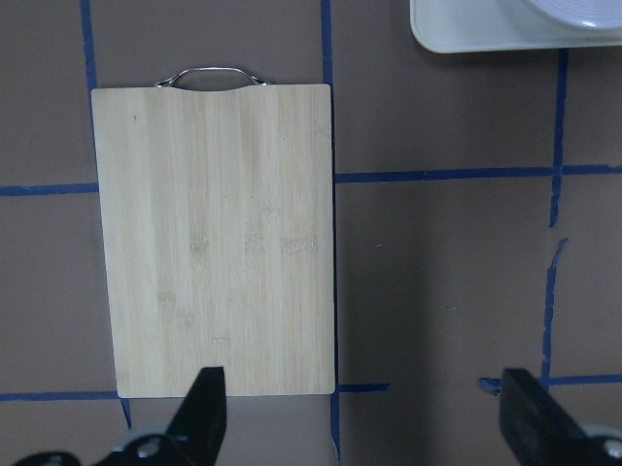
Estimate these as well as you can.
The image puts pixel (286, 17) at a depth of 45.1 cm.
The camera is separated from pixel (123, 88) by 44.9 cm.
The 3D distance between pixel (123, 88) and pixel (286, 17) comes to 17.7 cm.
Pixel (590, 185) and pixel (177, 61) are 45.1 cm apart.
